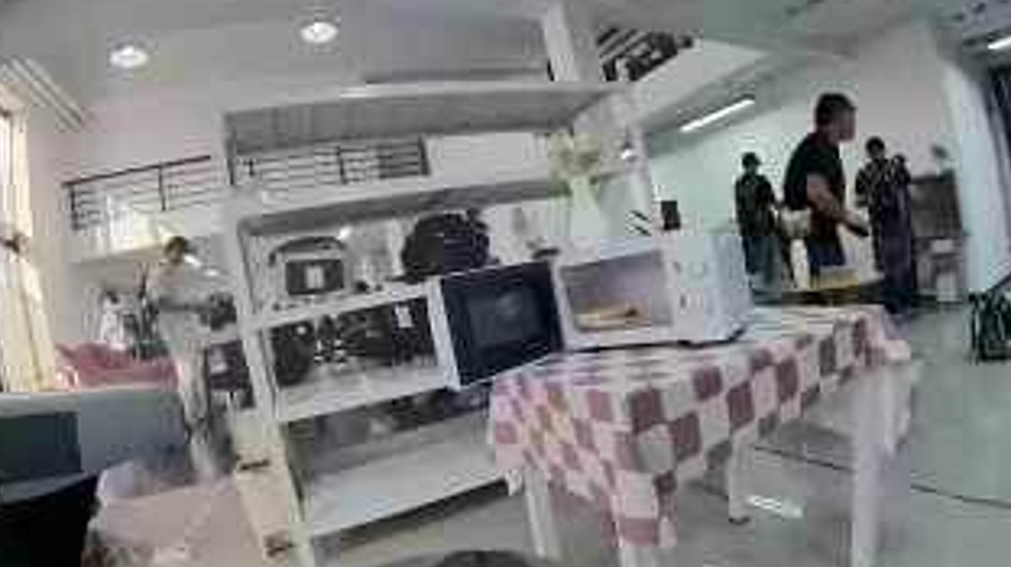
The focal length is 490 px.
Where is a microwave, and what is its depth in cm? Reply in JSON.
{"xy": [500, 315], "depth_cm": 111.2}
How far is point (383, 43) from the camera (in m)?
4.586
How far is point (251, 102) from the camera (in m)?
1.724
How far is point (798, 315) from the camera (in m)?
1.129
